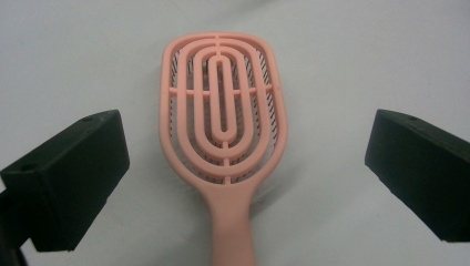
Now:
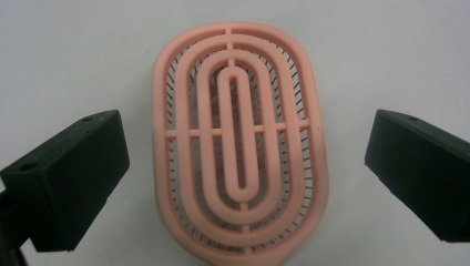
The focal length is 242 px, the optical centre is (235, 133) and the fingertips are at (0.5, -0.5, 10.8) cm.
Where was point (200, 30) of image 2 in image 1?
[195, 35]
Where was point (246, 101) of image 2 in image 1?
[228, 75]
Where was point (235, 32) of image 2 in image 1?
[221, 37]
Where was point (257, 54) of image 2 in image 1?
[237, 49]
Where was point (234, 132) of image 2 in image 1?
[219, 93]
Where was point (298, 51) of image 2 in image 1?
[266, 47]
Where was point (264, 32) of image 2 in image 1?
[242, 37]
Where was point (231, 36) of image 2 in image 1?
[218, 39]
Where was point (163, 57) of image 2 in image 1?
[168, 49]
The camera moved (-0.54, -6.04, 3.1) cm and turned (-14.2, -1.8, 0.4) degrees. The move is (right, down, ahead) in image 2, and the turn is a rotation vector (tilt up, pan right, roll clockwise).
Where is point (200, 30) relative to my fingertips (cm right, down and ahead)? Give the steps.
Match in image 1: (195, 35)
Lens distortion: small
Without the rotation = (195, 35) rotated by (14.2, 1.8, -0.4) degrees = (196, -43)
Shift in y = -43 − 30 = -73 px
Pixels from centre = -43 − 133 = -176 px
Depth = (focal length × move down − pixels from centre × move ahead) / shift = (242 × (-6.04) − (-176) × 3.1) / (-73) = (-1461.68 − (-545.6)) / (-73) = -916.08 / (-73) = 12.5 cm
Right of the camera = (x − centre x) × depth / focal length = (200 − 235) × 12.5 / 242 = -1.8 cm
Down from the camera = (y − centre y) × depth / focal length = (30 − 133) × 12.5 / 242 = -5.3 cm
From the fingertips = (right, down, depth) − fingertips = (-1.8, -5.3, 12.5) − (0.5, -0.5, 10.8) = (-2.3, -4.8, 1.7) cm
Would closing now pinch that exact spot? no
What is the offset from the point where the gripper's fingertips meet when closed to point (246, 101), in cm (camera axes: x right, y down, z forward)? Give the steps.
Match in image 1: (228, 75)
Lens distortion: small
Without the rotation = (228, 75) rotated by (14.2, 1.8, -0.4) degrees = (235, 6)
Shift in y = 6 − 101 = -95 px
Pixels from centre = 6 − 133 = -127 px
Depth = (focal length × move down − pixels from centre × move ahead) / shift = (242 × (-6.04) − (-127) × 3.1) / (-95) = (-1461.68 − (-393.7)) / (-95) = -1067.98 / (-95) = 11.2 cm
Right of the camera = (x − centre x) × depth / focal length = (246 − 235) × 11.2 / 242 = 0.5 cm
Down from the camera = (y − centre y) × depth / focal length = (101 − 133) × 11.2 / 242 = -1.5 cm
From the fingertips = (right, down, depth) − fingertips = (0.5, -1.5, 11.2) − (0.5, -0.5, 10.8) = (0.0, -1.0, 0.4) cm
Would closing now pinch that exact spot? maybe
